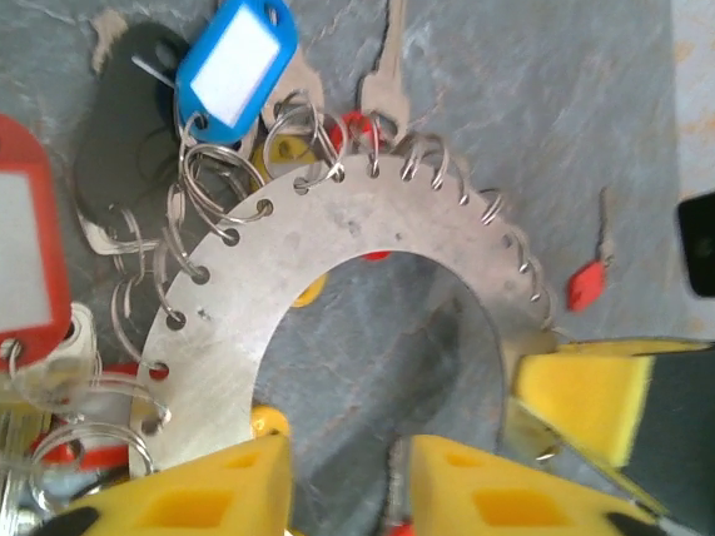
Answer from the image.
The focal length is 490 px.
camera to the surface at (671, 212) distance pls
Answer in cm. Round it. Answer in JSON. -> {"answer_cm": 44}
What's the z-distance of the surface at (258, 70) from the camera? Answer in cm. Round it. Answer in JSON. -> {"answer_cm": 13}
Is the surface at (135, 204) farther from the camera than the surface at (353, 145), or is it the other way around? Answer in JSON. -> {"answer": "surface at (353, 145)"}
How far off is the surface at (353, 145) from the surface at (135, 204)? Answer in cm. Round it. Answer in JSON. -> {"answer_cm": 7}
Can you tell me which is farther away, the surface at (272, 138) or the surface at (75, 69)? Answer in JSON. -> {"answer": "surface at (272, 138)"}
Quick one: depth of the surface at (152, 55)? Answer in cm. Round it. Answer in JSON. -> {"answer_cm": 11}
